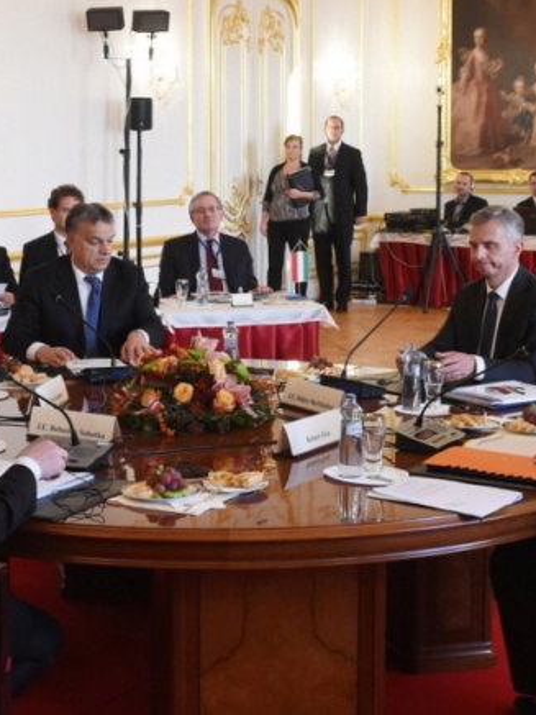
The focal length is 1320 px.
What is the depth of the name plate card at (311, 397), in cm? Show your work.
Edge pixels: (281, 387), (340, 404)
True span ≈ 18.5 cm
Span in pixels = √((340 - 281)² + (404 - 387)²) = 61 px
Distance = focal length · true span / span in pixels = 1320 · 18.5 / 61 = 400.3 cm
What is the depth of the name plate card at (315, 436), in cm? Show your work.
Edge pixels: (281, 442), (341, 426)
True span ≈ 16.1 cm
Span in pixels = √((341 - 281)² + (442 - 426)²) = 62 px
Distance = focal length · true span / span in pixels = 1320 · 16.1 / 62 = 342.8 cm
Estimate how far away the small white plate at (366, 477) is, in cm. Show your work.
Edge pixels: (323, 471), (407, 476)
True span ≈ 20.3 cm
Span in pixels = √((407 - 323)² + (476 - 471)²) = 84 px
Distance = focal length · true span / span in pixels = 1320 · 20.3 / 84 = 319.0 cm
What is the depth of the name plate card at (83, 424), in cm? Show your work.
Edge pixels: (28, 420), (119, 432)
True span ≈ 24.3 cm
Span in pixels = √((119 - 28)² + (432 - 420)²) = 92 px
Distance = focal length · true span / span in pixels = 1320 · 24.3 / 92 = 348.7 cm
